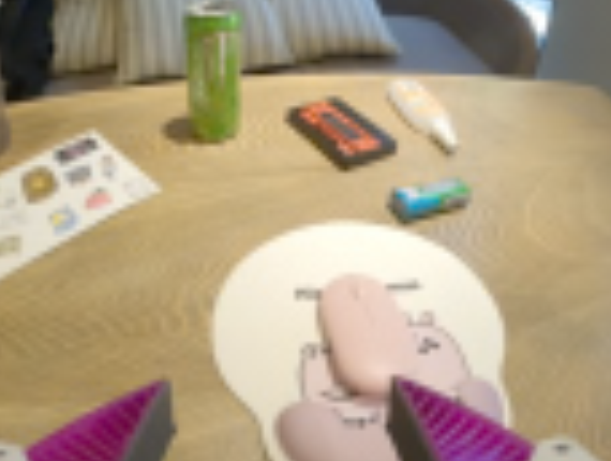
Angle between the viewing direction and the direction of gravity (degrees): 46
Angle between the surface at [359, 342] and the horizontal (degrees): 1
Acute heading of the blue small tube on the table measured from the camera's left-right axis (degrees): 17
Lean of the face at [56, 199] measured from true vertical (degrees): 89
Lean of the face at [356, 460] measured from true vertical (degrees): 76
